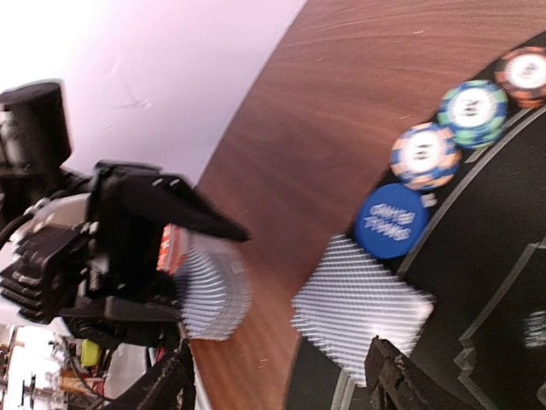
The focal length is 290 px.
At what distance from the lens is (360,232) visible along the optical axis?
7.20 inches

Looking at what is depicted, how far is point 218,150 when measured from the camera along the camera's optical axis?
43.7 centimetres

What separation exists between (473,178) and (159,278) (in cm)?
22.0

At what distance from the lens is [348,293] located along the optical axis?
0.567ft

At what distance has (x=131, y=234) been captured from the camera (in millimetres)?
175

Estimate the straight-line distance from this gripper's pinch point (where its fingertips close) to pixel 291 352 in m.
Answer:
0.121

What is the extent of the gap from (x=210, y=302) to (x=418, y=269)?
11.8 centimetres

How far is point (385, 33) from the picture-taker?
0.763 feet

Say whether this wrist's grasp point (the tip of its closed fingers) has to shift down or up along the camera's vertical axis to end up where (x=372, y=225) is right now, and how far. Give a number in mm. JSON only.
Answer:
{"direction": "up", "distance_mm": 40}

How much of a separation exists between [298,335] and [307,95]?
237 mm

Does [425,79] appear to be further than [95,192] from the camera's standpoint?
Yes

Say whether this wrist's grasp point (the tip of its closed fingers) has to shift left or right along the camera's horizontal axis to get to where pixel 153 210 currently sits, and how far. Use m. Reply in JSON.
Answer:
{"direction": "left", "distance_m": 0.073}

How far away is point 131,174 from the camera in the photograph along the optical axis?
153 millimetres

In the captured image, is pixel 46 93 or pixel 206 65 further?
pixel 206 65

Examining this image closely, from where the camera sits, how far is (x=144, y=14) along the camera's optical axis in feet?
1.196

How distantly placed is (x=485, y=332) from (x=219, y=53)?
1.660 ft

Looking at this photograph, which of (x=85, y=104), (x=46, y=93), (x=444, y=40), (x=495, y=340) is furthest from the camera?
(x=85, y=104)

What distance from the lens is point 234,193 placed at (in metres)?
0.350

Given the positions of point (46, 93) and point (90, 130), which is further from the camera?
point (90, 130)

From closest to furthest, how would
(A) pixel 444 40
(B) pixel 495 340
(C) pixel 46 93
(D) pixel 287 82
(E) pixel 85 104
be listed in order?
1. (B) pixel 495 340
2. (C) pixel 46 93
3. (A) pixel 444 40
4. (D) pixel 287 82
5. (E) pixel 85 104

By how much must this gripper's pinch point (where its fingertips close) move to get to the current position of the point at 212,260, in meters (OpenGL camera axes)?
(-0.035, 0.025, -0.050)

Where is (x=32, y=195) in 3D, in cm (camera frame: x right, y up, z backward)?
(-19.1, 0.6, -17.0)

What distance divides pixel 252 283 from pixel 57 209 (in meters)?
0.181

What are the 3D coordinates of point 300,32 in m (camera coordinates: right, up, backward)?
(0.034, 0.249, -0.371)

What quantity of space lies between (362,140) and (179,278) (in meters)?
0.171

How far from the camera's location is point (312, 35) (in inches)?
13.38

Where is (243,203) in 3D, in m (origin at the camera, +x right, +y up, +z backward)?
(-0.038, -0.001, -0.324)
